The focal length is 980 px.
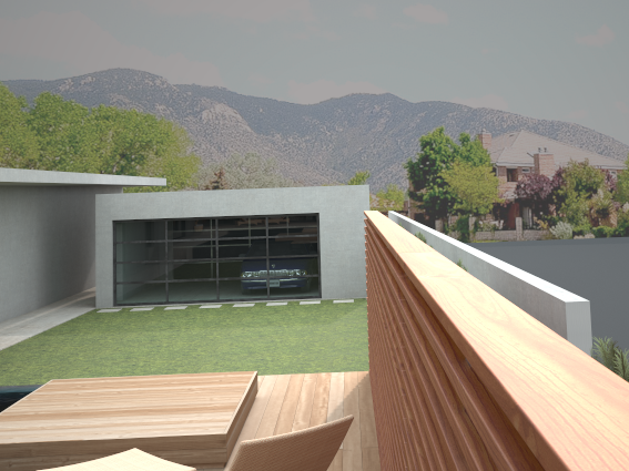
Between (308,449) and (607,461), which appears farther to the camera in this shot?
(308,449)

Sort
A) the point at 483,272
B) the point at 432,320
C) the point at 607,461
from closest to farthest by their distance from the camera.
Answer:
the point at 607,461
the point at 432,320
the point at 483,272

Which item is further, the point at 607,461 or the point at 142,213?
the point at 142,213

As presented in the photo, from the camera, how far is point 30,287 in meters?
24.8

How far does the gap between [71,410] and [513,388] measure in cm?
784

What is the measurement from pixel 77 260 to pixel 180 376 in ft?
64.8

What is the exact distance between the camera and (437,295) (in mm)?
2206

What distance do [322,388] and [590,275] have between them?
81.0ft

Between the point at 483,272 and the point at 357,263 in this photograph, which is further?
the point at 357,263

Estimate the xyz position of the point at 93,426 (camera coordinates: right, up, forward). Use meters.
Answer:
(-1.68, -1.43, 7.98)

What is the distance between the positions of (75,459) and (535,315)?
3846 millimetres

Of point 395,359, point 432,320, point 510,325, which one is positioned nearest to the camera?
point 510,325

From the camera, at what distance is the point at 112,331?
20.3 metres

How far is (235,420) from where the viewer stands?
26.6 feet

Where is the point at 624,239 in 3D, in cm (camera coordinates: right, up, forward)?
(1641, -29, 5174)

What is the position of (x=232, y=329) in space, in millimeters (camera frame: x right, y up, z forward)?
(-1584, -1802, 19855)

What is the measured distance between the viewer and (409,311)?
10.9 ft

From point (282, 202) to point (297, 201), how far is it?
39 centimetres

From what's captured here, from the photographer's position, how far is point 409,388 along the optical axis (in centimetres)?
339

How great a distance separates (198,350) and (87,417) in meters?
8.97

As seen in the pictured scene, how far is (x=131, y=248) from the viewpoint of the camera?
25.1 metres

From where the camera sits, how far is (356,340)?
692 inches

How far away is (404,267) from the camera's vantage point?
3.22 m
